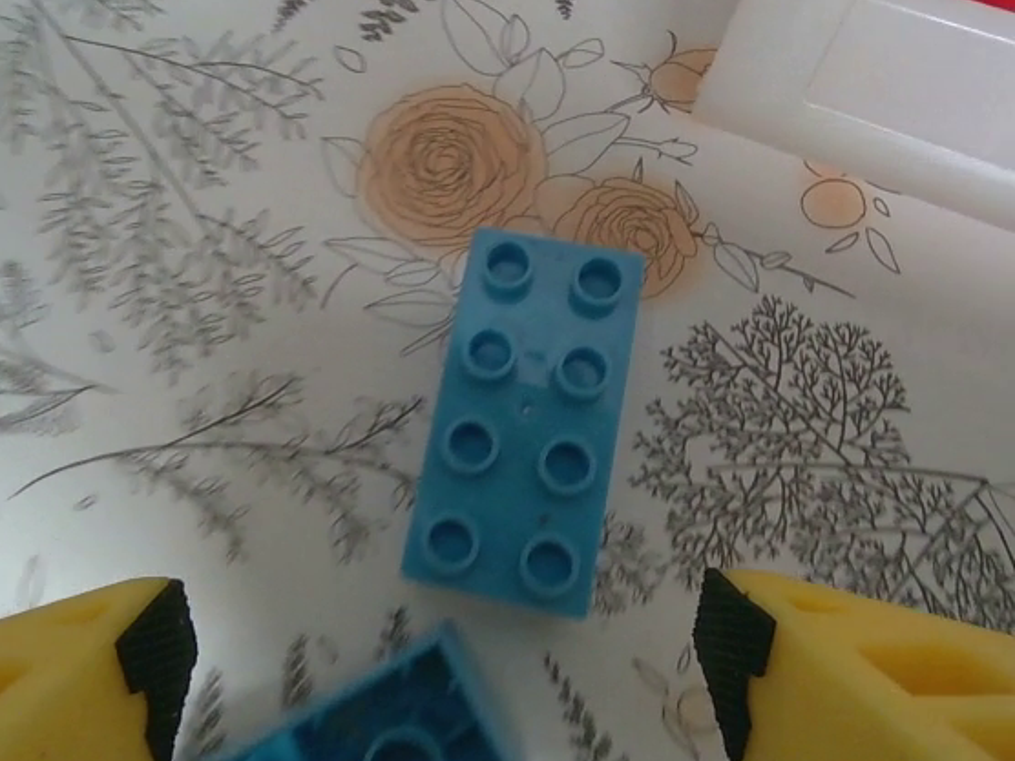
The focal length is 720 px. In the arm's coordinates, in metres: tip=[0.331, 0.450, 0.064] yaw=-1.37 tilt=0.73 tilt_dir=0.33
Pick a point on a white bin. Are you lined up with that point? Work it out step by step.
White bin: at (869, 62)
Going straight down, the gripper lands at: (460, 595)
Gap right in the image ≈ 0.068 m
Gap up in the image ≈ 0.078 m
Image right, in the arm's axes = (cos(yaw), sin(yaw)) = (cos(-1.37), sin(-1.37)) = (0.199, -0.980)
Image up, in the arm's axes = (-sin(yaw), cos(yaw)) = (0.980, 0.199)
Move = gap right * image right + gap up * image up = 0.068 * (0.199, -0.980) + 0.078 * (0.980, 0.199) = (0.090, -0.051) m
New position = tip + move = (0.331, 0.450) + (0.090, -0.051) = (0.421, 0.399) m
Distance to move = sqrt(0.090^2 + (-0.051)^2) = 0.103 m
Lined up (within 0.02 m)? 0.103 >= 0.02, so no
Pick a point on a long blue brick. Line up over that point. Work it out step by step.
Long blue brick: at (526, 422)
Going straight down, the gripper lands at: (460, 595)
Gap right in the image ≈ 0.013 m
Gap up in the image ≈ 0.027 m
Image right, in the arm's axes = (cos(yaw), sin(yaw)) = (cos(-1.37), sin(-1.37)) = (0.199, -0.980)
Image up, in the arm's axes = (-sin(yaw), cos(yaw)) = (0.980, 0.199)
Move = gap right * image right + gap up * image up = 0.013 * (0.199, -0.980) + 0.027 * (0.980, 0.199) = (0.029, -0.007) m
New position = tip + move = (0.331, 0.450) + (0.029, -0.007) = (0.360, 0.443) m
Distance to move = sqrt(0.029^2 + (-0.007)^2) = 0.030 m
Lined up already (within 0.02 m)? 0.030 >= 0.02, so no
